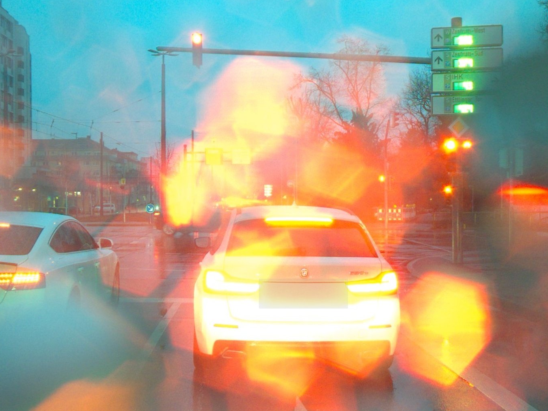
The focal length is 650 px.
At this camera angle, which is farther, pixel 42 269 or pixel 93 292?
pixel 93 292

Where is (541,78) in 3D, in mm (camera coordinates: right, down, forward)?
(6727, -3051, 16530)

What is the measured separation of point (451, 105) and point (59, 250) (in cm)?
1305

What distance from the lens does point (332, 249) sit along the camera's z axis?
5.21 m

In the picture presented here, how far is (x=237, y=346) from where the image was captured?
5.11 metres

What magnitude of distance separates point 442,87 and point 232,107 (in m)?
53.5

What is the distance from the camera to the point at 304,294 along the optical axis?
5156 millimetres

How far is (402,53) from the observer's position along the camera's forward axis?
17.1 m

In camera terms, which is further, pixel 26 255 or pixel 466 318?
pixel 26 255

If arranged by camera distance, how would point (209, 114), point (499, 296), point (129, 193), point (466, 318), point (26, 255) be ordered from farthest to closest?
point (209, 114)
point (129, 193)
point (499, 296)
point (26, 255)
point (466, 318)

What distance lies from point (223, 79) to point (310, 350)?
65.5m

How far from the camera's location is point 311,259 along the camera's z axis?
206 inches

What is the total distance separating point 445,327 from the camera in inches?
202

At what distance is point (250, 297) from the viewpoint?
5157 mm

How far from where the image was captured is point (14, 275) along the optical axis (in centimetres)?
567

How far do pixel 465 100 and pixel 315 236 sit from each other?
42.5ft

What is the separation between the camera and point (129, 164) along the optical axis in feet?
161

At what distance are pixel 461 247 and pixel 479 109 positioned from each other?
41.6 feet

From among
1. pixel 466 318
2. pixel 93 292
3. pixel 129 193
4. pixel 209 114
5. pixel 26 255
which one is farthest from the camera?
pixel 209 114

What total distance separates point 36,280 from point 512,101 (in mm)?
14129

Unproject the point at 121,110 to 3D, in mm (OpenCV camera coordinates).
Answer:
(-11440, -6813, 48586)

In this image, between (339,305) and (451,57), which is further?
(451,57)

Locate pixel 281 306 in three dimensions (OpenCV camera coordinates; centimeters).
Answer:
(6, 76, 516)
